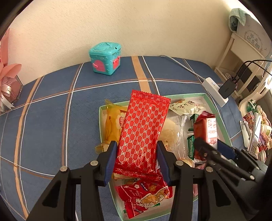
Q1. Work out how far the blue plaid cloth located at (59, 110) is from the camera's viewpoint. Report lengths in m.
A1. 0.225 m

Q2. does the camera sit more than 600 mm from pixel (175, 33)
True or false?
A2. false

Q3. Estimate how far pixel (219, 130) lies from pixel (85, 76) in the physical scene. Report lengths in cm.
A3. 43.4 cm

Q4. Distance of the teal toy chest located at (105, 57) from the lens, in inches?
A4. 9.3 in

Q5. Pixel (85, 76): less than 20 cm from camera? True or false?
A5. false

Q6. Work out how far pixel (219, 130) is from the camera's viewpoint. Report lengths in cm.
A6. 21.8 cm

